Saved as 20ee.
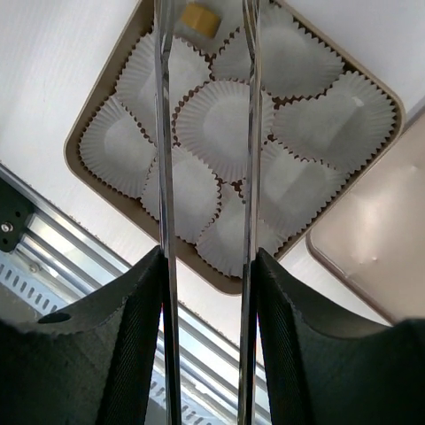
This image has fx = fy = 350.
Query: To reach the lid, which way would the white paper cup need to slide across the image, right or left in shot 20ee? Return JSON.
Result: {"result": "right"}
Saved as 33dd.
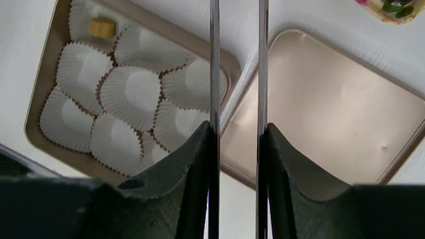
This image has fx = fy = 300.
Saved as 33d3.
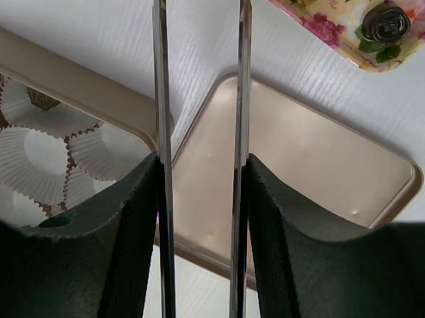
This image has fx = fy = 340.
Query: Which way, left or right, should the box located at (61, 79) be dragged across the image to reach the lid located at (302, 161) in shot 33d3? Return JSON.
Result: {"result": "right"}
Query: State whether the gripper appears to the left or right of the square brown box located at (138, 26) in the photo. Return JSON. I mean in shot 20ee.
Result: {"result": "right"}
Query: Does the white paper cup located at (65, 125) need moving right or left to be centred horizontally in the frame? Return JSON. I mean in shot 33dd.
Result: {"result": "right"}
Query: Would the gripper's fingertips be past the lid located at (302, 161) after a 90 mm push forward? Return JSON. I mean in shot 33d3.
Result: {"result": true}
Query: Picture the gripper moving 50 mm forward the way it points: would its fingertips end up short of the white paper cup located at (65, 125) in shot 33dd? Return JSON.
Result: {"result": true}
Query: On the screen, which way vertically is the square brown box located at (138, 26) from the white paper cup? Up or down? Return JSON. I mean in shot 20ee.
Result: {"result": "up"}
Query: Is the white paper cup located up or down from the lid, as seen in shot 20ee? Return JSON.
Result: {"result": "up"}
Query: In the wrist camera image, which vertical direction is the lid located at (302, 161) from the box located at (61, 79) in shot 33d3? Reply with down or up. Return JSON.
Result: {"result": "down"}
